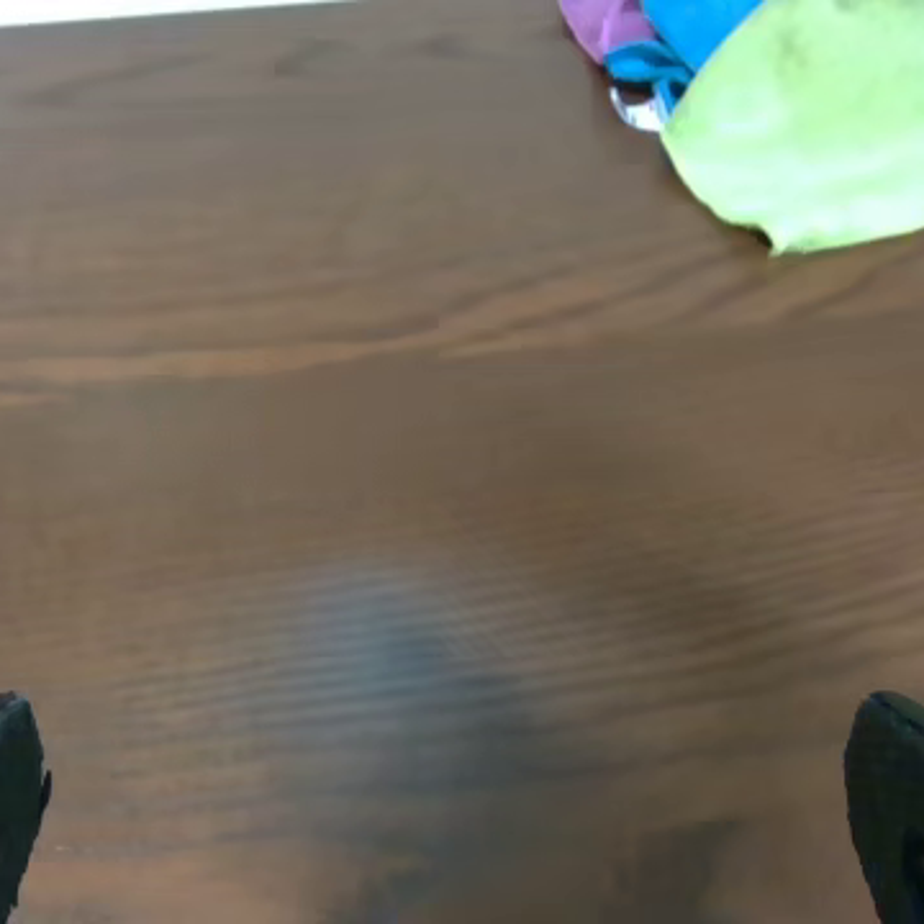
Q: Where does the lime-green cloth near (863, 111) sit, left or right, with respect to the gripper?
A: My answer: right.
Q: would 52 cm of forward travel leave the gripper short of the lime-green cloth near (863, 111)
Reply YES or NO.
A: NO.
